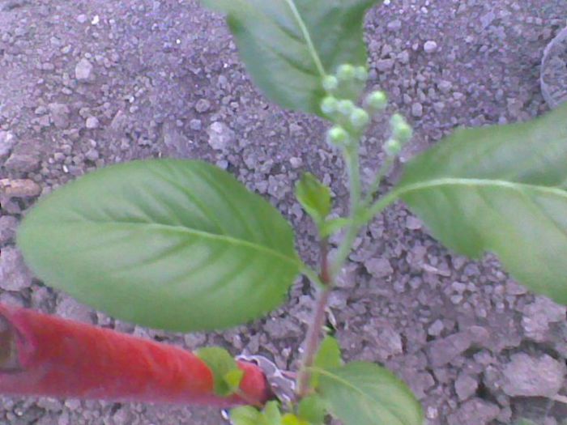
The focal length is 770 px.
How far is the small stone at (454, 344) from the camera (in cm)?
32.3
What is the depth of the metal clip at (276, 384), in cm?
28.6
